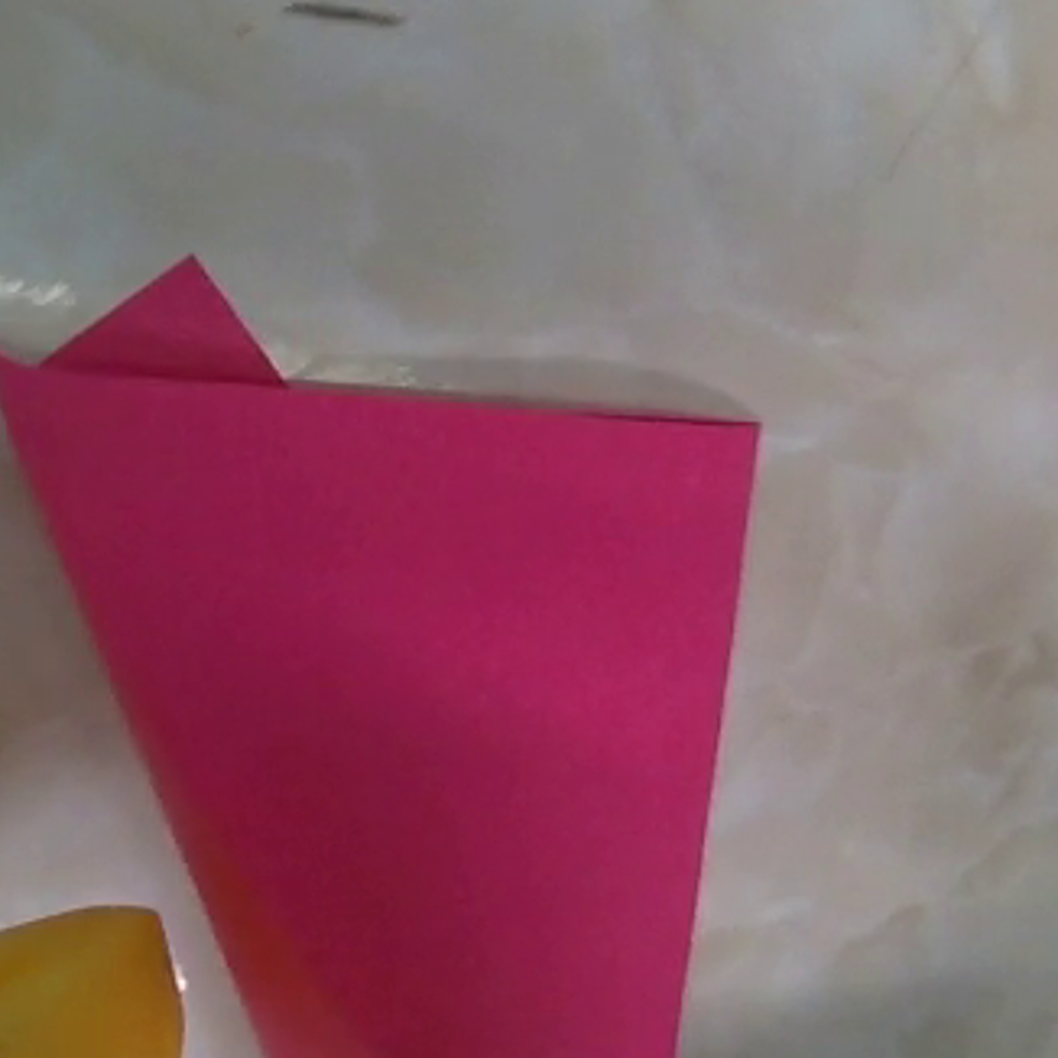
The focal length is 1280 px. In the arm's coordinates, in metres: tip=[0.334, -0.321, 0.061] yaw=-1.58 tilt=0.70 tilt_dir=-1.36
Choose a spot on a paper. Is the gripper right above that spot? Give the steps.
Paper: pixel (410, 631)
Where the gripper would land: (395, 756)
Error right in the image ≈ 0.003 m
Error up in the image ≈ 0.013 m
Image right, in the arm's axes = (cos(yaw), sin(yaw)) = (cos(-1.58), sin(-1.58)) = (-0.009, -1.000)
Image up, in the arm's axes = (-sin(yaw), cos(yaw)) = (1.000, -0.009)
Move = error right · image right + error up · image up = 0.003 · (-0.009, -1.000) + 0.013 · (1.000, -0.009) = (0.013, -0.003) m
Goal = tip + move = (0.334, -0.321) + (0.013, -0.003) = (0.347, -0.324) m
Length of the move = √(0.013² + (-0.003)²) = 0.013 m
Lined up (within 0.02 m)? 0.013 < 0.02, so yes
